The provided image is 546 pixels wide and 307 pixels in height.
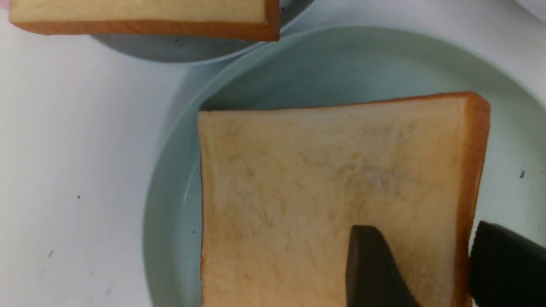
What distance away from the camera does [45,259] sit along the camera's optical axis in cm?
23.6

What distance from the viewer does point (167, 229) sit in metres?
0.198

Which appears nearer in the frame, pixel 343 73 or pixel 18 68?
pixel 343 73

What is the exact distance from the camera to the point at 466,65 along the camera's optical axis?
15.3cm

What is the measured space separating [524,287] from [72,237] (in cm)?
22.6

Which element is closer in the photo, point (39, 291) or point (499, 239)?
point (499, 239)

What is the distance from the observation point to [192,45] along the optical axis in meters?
0.192

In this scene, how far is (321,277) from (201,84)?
12.0cm

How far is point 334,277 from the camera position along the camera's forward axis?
0.136m

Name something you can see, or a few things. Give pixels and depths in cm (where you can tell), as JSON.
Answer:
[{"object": "toast", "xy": [320, 192]}, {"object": "plate", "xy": [171, 205], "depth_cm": 19.8}]

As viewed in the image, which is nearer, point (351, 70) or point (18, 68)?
point (351, 70)

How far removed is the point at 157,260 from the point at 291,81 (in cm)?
11.1

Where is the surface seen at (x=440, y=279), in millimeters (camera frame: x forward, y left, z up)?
(122, -52, -38)

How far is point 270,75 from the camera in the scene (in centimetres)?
18.1

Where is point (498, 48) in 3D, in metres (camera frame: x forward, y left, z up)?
(0.159, -0.092, 0.045)

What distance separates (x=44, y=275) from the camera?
0.772 feet

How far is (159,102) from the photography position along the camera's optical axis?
21.3 cm

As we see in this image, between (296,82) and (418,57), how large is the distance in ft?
0.178
